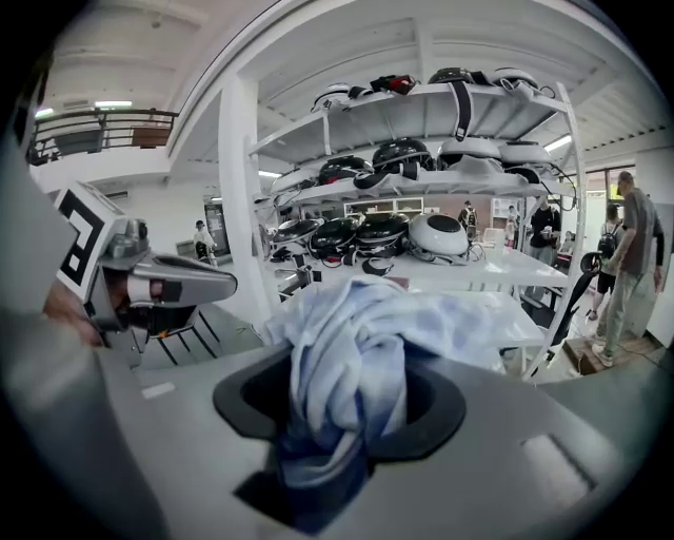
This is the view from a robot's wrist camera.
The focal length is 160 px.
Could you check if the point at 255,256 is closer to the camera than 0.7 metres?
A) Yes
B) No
B
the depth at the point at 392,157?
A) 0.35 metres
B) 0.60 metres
B
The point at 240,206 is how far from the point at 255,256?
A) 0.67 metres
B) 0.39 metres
B
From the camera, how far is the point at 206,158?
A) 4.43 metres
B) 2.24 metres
B
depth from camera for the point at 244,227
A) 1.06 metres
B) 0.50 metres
A
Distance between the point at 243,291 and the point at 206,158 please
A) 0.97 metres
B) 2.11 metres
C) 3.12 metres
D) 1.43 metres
C
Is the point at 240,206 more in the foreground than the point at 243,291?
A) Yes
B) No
A
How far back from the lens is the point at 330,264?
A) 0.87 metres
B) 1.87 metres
A
